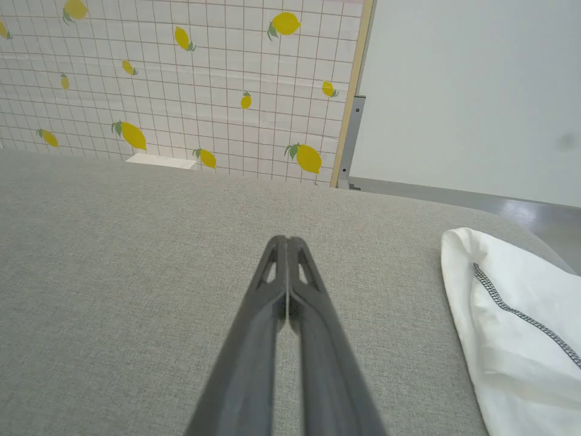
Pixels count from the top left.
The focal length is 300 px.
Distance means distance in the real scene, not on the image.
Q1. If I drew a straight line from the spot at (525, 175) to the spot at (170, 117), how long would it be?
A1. 123.7 centimetres.

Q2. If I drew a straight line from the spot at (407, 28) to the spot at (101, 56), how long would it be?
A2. 91.0 centimetres.

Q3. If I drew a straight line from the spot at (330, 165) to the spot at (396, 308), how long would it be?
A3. 73.9 centimetres.

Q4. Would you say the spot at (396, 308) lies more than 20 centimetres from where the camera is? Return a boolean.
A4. True

